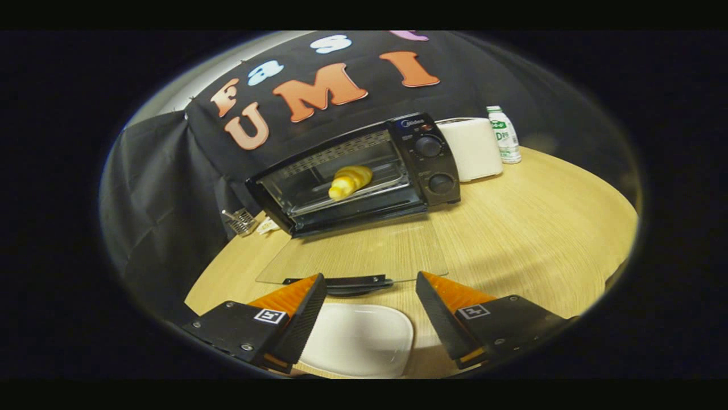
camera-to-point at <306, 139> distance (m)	0.716
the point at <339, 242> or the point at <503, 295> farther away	point at <339, 242>
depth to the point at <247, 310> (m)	0.065
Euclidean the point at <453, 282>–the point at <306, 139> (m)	0.802
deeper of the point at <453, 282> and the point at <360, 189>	point at <360, 189>
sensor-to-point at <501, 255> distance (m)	0.172
